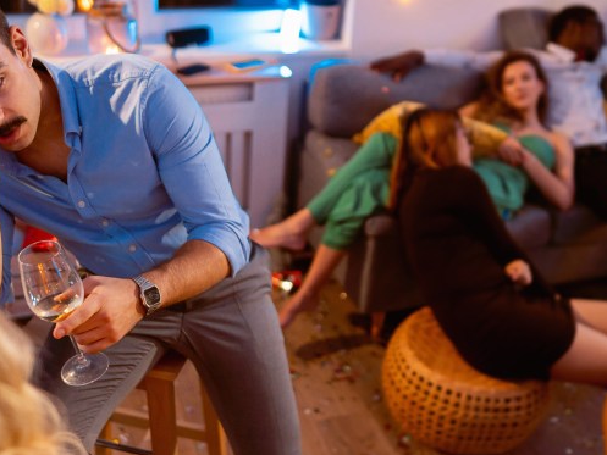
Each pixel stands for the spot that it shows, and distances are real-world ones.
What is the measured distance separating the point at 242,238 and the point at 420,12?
216 centimetres

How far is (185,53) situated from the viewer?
296cm

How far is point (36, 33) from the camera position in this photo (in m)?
2.57

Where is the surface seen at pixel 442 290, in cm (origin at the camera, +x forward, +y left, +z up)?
(195, -39, -18)

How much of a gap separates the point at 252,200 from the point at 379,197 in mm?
847

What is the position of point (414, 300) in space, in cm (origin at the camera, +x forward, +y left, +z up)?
(257, -41, -27)

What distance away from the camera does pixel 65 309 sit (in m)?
1.14

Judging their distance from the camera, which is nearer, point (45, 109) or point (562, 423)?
point (45, 109)

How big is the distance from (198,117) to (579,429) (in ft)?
5.42

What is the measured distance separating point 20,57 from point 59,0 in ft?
4.61

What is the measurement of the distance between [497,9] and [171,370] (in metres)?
2.65

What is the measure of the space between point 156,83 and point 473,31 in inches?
92.9

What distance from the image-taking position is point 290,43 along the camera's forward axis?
125 inches

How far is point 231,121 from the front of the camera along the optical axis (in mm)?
2854

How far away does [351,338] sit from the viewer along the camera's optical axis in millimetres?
2635

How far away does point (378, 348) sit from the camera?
260 cm

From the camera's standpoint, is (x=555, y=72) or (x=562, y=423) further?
(x=555, y=72)

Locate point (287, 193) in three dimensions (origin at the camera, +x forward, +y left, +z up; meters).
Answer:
(3.28, 0.08, 0.16)

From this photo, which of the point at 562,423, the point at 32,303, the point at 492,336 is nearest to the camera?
the point at 32,303

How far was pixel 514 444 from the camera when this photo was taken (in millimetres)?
2059

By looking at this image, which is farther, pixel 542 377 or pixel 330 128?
pixel 330 128

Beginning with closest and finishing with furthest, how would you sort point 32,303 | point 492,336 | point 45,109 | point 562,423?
point 32,303 → point 45,109 → point 492,336 → point 562,423

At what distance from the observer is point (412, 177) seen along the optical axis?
7.20ft
